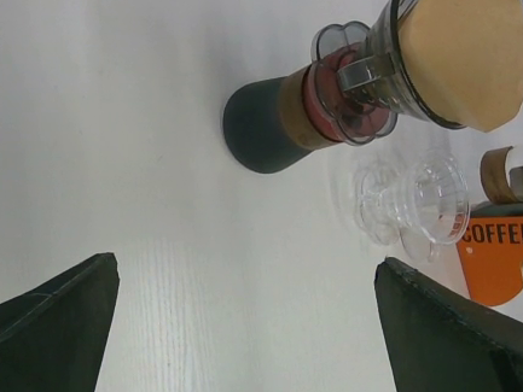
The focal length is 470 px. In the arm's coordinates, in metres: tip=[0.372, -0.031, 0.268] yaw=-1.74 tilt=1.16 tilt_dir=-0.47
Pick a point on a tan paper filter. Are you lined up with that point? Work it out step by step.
Tan paper filter: pixel (464, 34)
Where the gripper would land, going straight down: (62, 288)
Offset right in the picture ≈ 0.162 m
Offset up in the picture ≈ 0.143 m
Picture right, in the arm's axes = (cos(yaw), sin(yaw)) = (cos(-1.74), sin(-1.74)) = (-0.168, -0.986)
Picture up, in the arm's axes = (-sin(yaw), cos(yaw)) = (0.986, -0.168)
Move = offset right × picture right + offset up × picture up = 0.162 × (-0.168, -0.986) + 0.143 × (0.986, -0.168) = (0.114, -0.184) m
New position = tip + move = (0.372, -0.031) + (0.114, -0.184) = (0.486, -0.215) m
Distance to move = √(0.114² + (-0.184)²) = 0.216 m
Lined up (within 0.02 m)? 0.216 ≥ 0.02, so no
